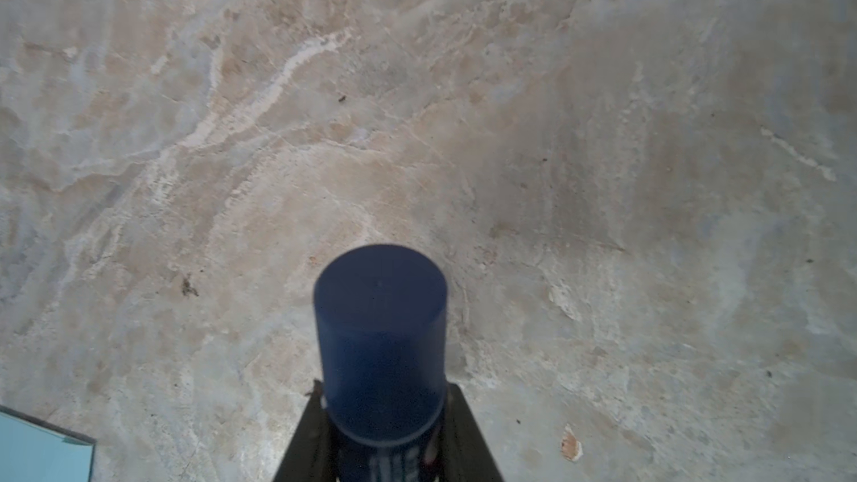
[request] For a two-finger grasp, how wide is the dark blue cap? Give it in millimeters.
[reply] 21 millimeters.
